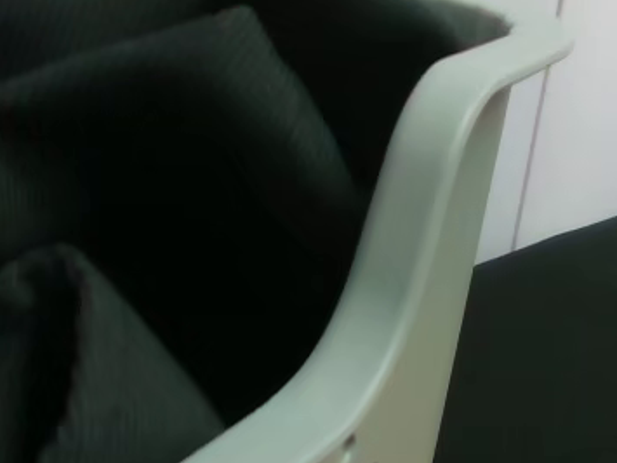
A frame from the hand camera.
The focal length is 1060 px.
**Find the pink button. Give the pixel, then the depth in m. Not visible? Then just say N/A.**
N/A

**Estimate the real-world distance between the spot at (438, 194) and the spot at (240, 237). (Unit: m)**
Straight line: 0.04 meters.

**Am I right that the spot at (480, 30) is closer to the camera than the spot at (570, 395), or not? Answer yes or no.**
yes

**Where along the depth axis is the storage box at (411, 268), counting from the camera in m? Not visible? Then just say N/A.**
Estimated at 0.13 meters.

